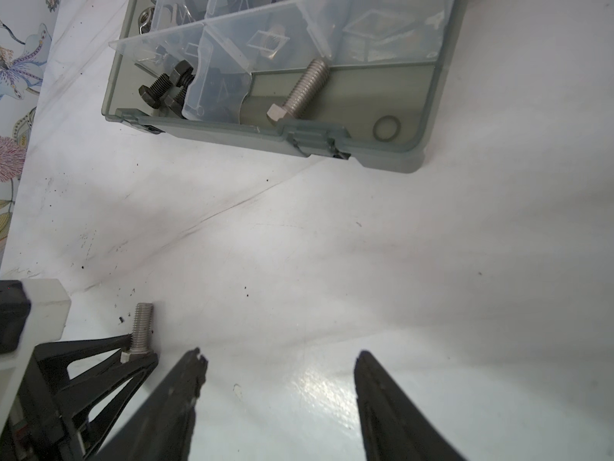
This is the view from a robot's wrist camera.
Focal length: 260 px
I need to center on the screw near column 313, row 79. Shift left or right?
right
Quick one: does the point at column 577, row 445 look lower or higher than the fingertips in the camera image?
lower
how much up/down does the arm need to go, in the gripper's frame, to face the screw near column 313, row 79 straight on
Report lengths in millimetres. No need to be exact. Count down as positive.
-87
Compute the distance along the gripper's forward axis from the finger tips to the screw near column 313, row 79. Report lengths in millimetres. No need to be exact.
133
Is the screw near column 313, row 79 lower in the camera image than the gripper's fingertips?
no
